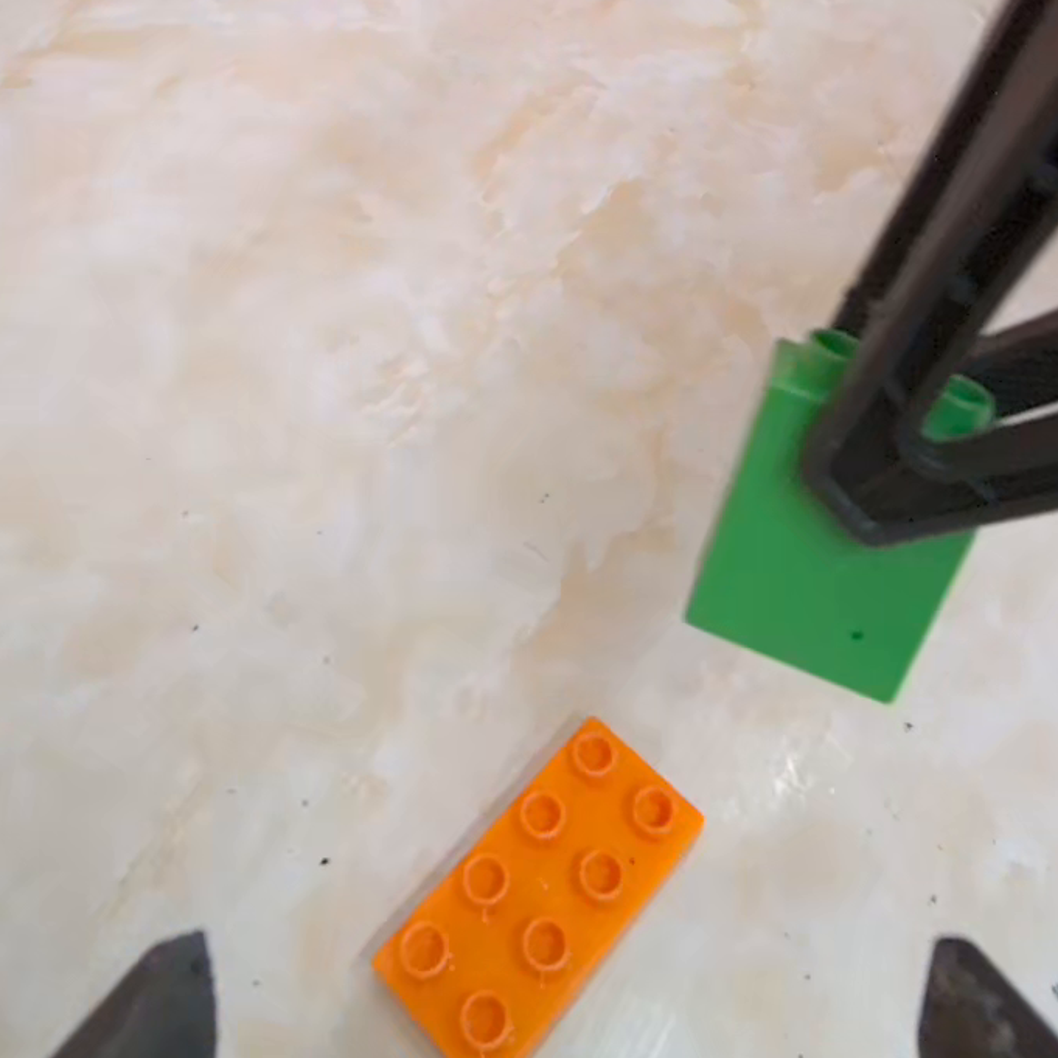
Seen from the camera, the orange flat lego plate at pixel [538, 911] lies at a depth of 20.2 centimetres.
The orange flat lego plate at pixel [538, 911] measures 3.2 centimetres across.
